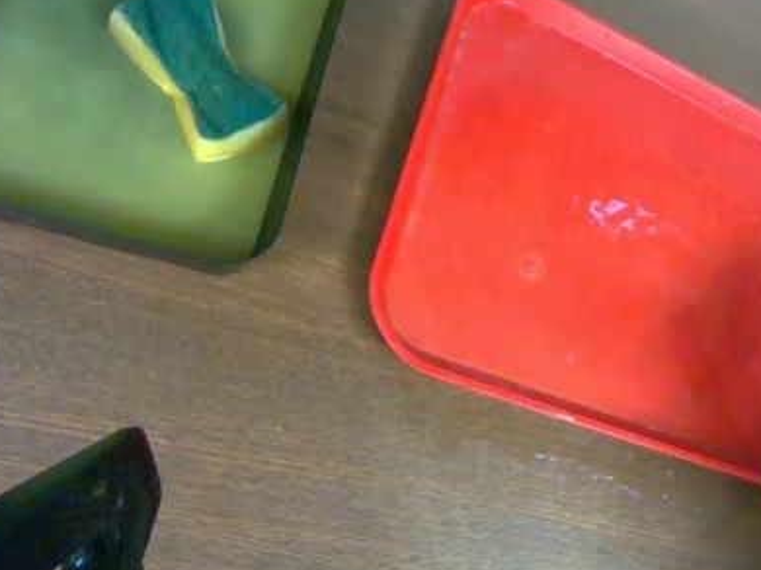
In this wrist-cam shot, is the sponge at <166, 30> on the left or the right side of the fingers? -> Left, no doubt.
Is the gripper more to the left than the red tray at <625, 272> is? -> yes
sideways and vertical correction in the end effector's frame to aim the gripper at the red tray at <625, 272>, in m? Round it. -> It's 0.10 m right and 0.14 m down in the gripper's frame.
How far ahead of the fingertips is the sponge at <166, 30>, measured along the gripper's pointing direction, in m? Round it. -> That'd be 0.27 m.
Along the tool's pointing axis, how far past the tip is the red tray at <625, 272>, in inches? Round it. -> 12 in or so.
